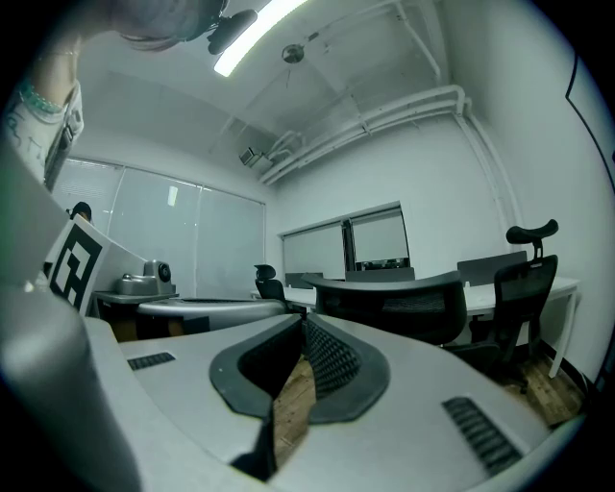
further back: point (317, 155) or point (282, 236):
Point (282, 236).
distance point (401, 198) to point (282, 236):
208 centimetres.
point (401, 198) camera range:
142 centimetres.
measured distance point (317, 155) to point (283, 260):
190 centimetres.
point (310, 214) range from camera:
224 centimetres.
